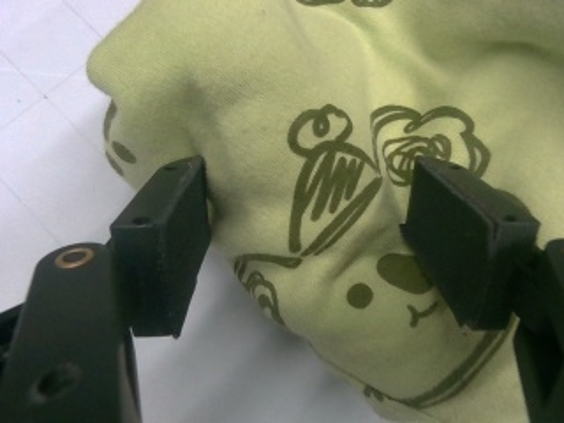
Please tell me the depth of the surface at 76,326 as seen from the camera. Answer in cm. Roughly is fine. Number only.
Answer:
6
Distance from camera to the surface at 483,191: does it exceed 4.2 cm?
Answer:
yes
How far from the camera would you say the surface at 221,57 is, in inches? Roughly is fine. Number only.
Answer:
4
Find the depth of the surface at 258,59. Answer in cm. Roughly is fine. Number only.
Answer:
10
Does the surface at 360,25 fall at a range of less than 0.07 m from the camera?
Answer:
no
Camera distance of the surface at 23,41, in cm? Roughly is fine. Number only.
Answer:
15
